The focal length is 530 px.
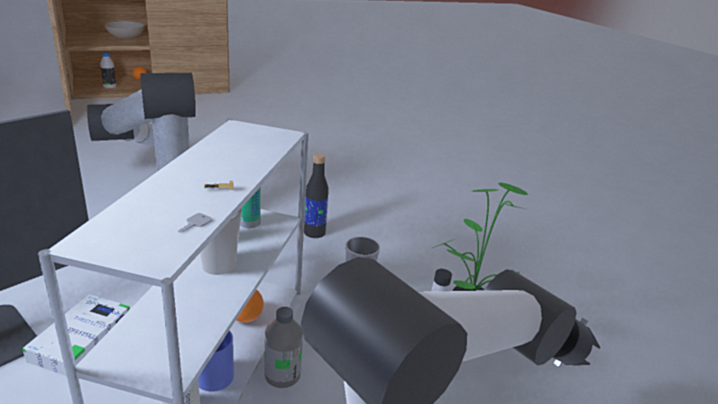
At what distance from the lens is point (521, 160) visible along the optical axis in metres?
2.026

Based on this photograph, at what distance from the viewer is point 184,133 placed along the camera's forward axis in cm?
120.3

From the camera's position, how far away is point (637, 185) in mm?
1921

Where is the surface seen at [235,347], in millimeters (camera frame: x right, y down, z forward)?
(-240, 284, 1028)

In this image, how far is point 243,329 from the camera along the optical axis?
107.3 centimetres

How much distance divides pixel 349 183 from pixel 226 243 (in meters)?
0.872

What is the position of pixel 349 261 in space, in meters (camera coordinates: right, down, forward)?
(-0.009, 0.055, 0.486)

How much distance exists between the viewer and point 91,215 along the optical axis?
1.415 metres

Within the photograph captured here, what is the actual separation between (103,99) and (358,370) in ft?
7.090

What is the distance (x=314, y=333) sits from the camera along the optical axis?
46.7cm

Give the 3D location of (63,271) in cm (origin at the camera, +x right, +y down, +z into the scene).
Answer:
(-67.6, 16.0, 119.6)

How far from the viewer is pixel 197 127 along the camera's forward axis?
6.656ft

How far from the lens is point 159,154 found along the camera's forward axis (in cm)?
120.8

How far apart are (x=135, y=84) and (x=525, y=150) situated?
173.5cm

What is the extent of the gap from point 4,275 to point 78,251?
0.480 metres

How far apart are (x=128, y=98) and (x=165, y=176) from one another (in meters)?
0.562

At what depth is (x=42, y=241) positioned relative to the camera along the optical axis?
0.997 metres

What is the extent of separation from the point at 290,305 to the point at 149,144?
750mm
